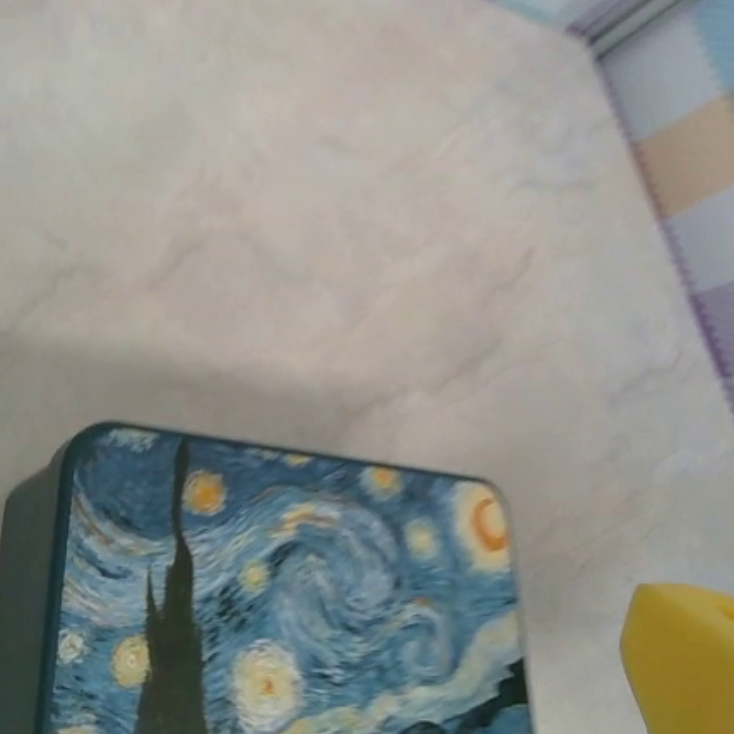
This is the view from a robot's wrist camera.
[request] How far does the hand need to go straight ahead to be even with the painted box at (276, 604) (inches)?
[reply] 2.9 inches.
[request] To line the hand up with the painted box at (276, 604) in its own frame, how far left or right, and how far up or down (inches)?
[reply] Left by 0.1 inches; down by 2.9 inches.
